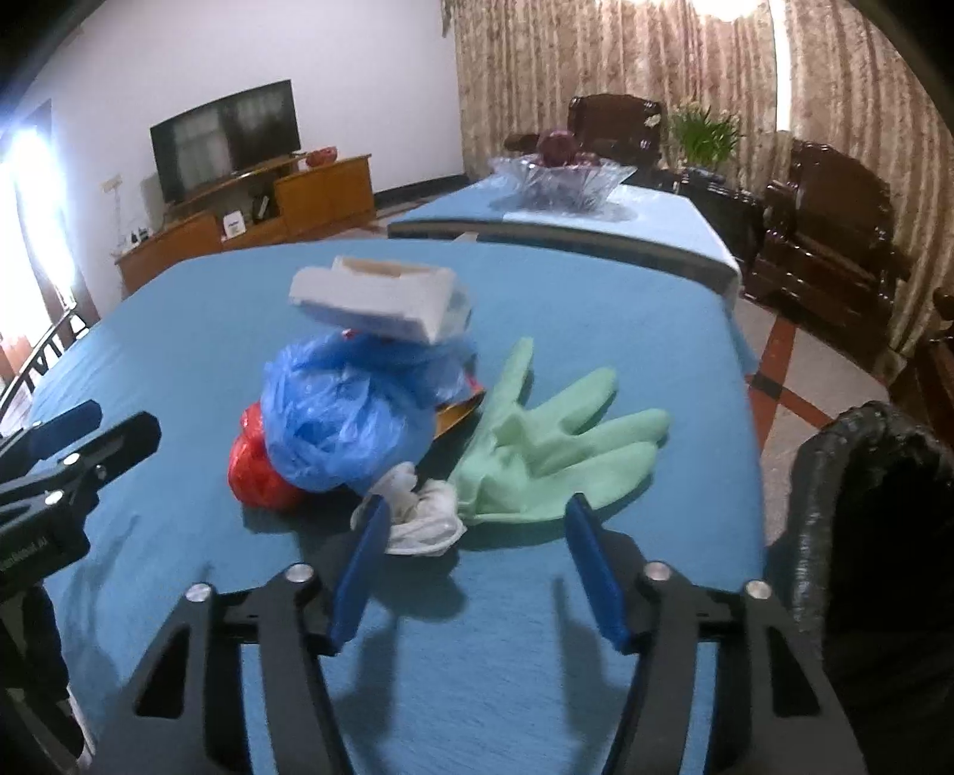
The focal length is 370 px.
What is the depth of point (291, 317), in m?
0.329
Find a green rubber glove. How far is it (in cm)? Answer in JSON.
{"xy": [555, 448], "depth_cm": 16.6}
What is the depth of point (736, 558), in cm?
12.8
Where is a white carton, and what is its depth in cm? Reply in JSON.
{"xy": [381, 297], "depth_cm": 11.8}
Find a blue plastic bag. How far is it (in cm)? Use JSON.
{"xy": [353, 417], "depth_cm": 11.8}
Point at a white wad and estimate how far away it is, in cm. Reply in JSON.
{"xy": [422, 512], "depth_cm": 12.5}
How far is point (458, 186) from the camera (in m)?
3.458
